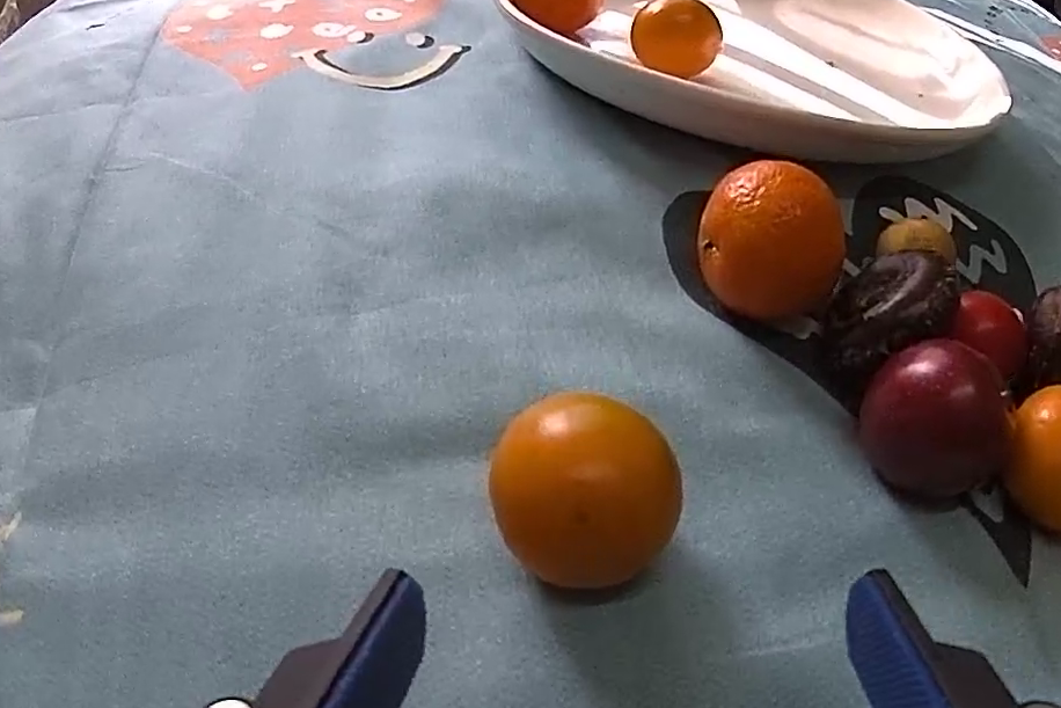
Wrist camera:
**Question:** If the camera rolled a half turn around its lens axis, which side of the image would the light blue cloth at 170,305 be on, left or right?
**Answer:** right

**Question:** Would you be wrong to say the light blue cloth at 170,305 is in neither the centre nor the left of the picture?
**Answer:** yes

